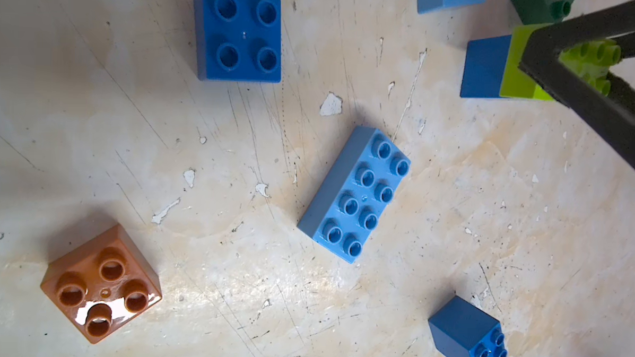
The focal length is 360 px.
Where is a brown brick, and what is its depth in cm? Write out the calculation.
Pixel: (102, 283)
Edges: (76, 248), (127, 322)
Size in the image = sqrt((127 - 76)^2 + (322 - 248)^2) = 90 px
True size: about 3.4 cm
Distance from the camera = focal length * true size / size in the image = 360 * 3.4 / 90 = 13.6 cm
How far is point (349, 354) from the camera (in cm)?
24.0
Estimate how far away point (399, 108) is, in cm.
20.7
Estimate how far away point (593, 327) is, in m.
0.415
